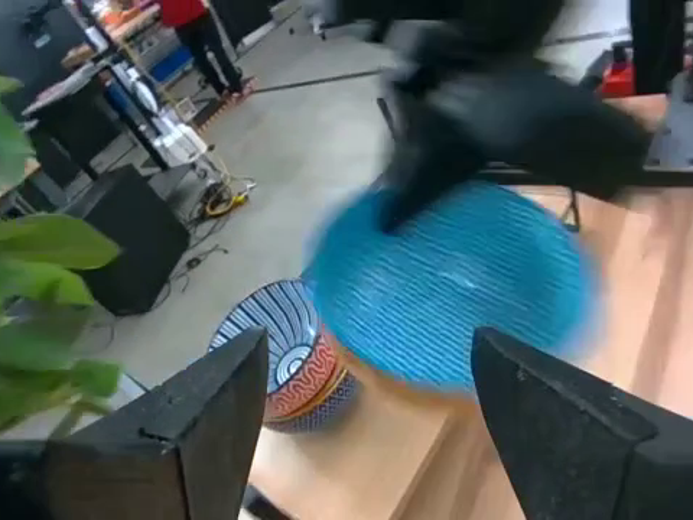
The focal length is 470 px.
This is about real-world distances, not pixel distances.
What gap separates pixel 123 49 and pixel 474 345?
3.915m

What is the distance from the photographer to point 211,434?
0.067 meters

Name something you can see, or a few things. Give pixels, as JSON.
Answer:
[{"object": "held bowl", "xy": [455, 289]}]

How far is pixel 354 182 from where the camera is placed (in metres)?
2.765

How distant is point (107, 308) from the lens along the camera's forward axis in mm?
2694

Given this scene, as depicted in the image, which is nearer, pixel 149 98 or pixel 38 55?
pixel 38 55

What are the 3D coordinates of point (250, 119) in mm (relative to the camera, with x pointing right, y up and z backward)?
(-900, 1313, -4347)

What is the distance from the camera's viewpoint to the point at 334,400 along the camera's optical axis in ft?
1.259

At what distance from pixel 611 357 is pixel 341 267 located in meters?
0.301

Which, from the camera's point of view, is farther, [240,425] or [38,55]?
[38,55]

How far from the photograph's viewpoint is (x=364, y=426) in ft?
1.335

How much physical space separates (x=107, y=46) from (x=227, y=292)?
216.3cm

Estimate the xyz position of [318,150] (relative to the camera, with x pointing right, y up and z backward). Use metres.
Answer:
(-0.201, 0.762, -3.281)

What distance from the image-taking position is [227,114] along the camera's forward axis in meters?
4.711

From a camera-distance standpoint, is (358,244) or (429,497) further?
(429,497)

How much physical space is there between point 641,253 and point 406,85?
1.231ft

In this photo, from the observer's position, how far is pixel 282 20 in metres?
5.895

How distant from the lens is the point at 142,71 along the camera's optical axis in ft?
11.529
